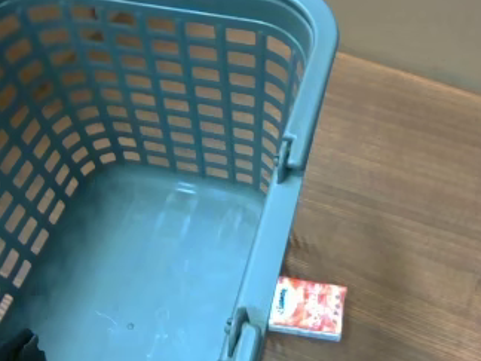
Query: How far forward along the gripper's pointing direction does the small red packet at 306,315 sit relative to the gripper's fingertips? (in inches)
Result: ~11.7 in.
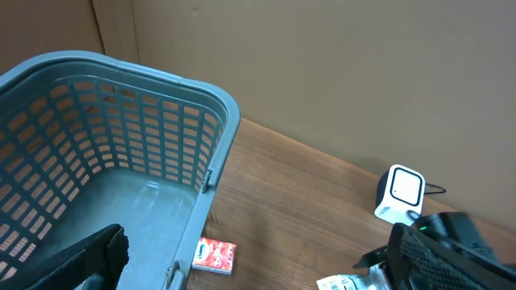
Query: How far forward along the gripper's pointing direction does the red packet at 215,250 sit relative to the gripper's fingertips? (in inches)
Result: ~10.8 in.
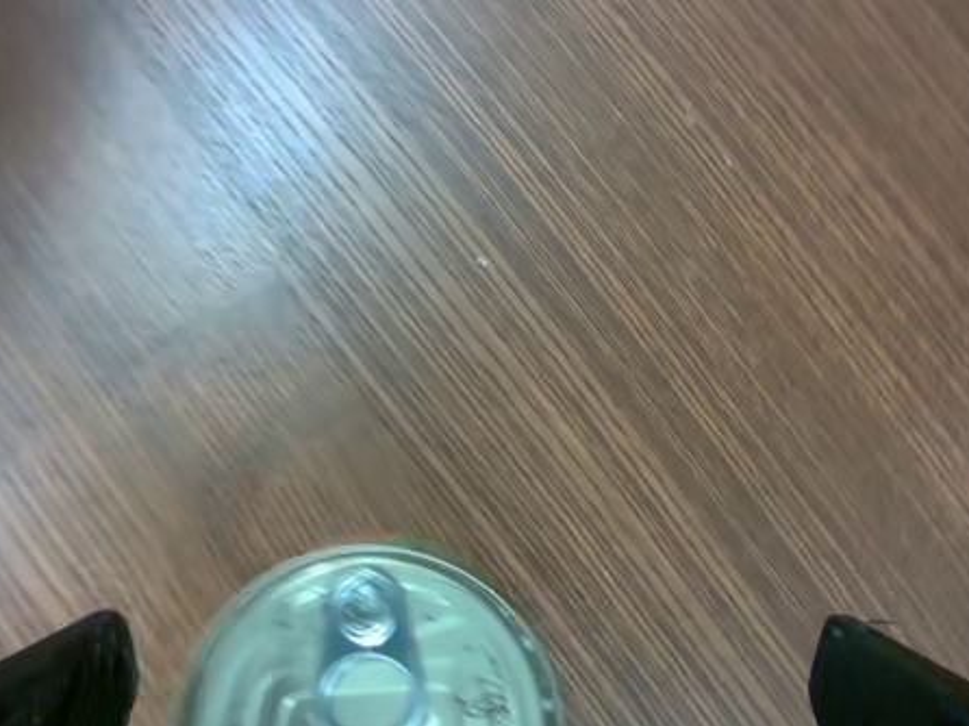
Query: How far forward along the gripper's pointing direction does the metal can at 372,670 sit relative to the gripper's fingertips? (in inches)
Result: ~1.3 in.
